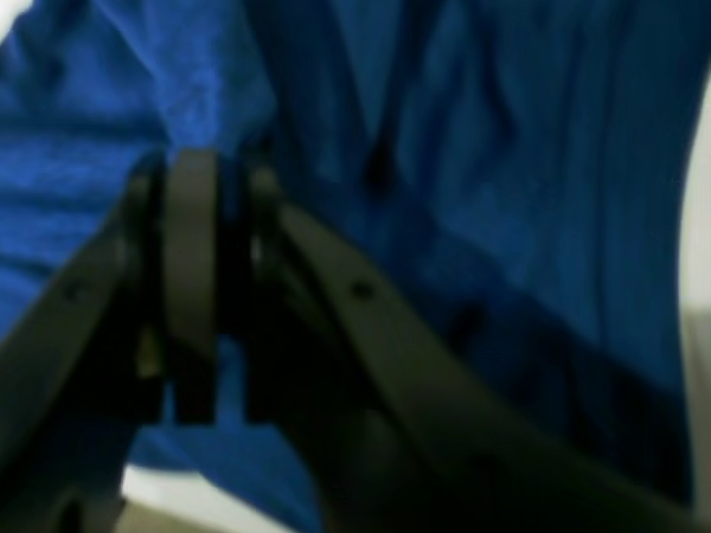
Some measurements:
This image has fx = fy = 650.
What's the camera's distance to the point at <623, 110> in m? Answer: 0.150 metres
Does the gap between the lens and the point at <584, 351> exceed 0.4 metres? Answer: no
Compute the depth of the point at <608, 108> in camera coordinates. Report lengths in m. Answer: 0.150 metres
Quick one: depth of the point at <536, 342> in m? Answer: 0.164 metres
Can you tell how far the point at <288, 6> is from the camera in m? Answer: 0.163 metres
